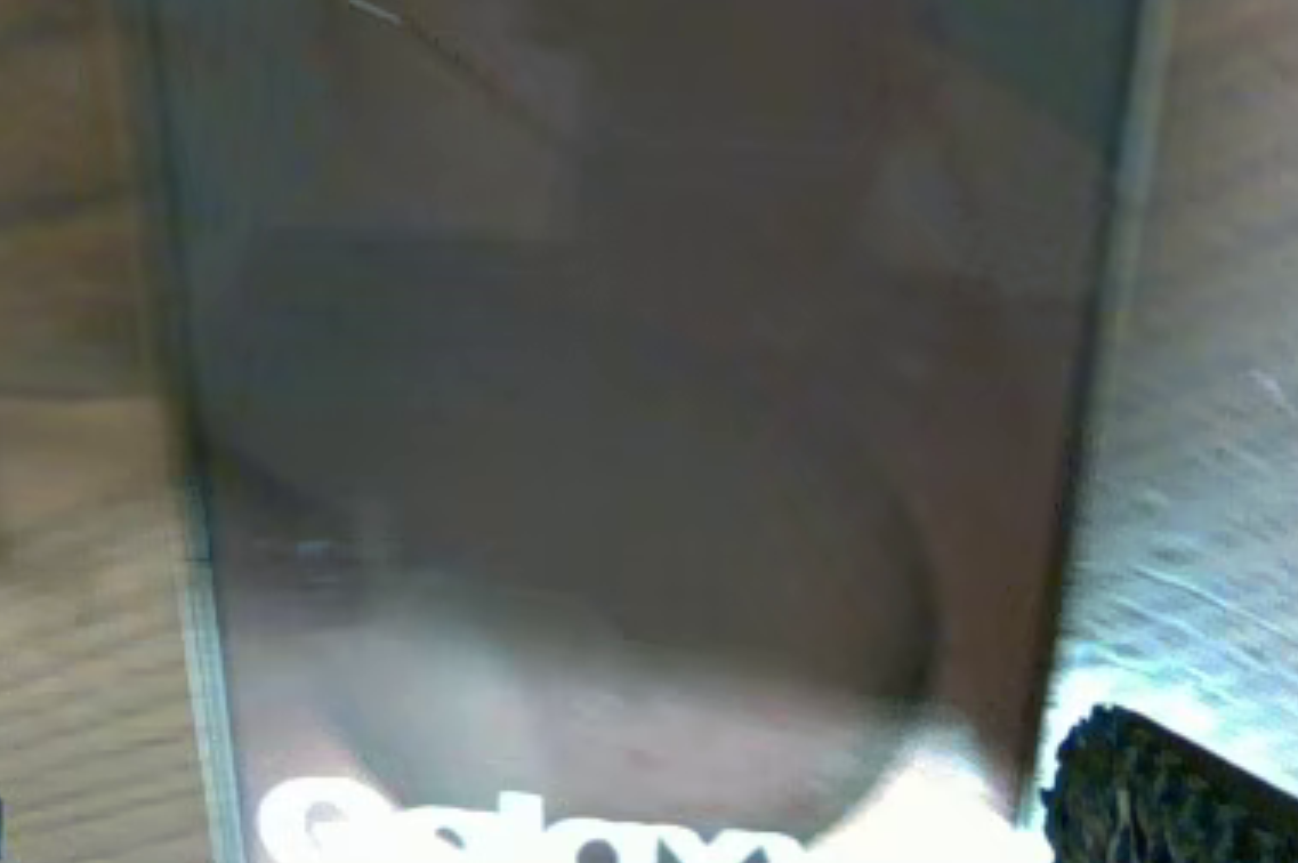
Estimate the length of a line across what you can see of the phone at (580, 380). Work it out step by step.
Physical size ≈ 8.3 cm
Edge pixels: (169, 380), (1090, 380)
Size in pixels = 1090 - 169 = 921 px
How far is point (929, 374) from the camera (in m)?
0.10
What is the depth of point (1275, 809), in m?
0.07
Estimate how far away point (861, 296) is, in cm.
9.5
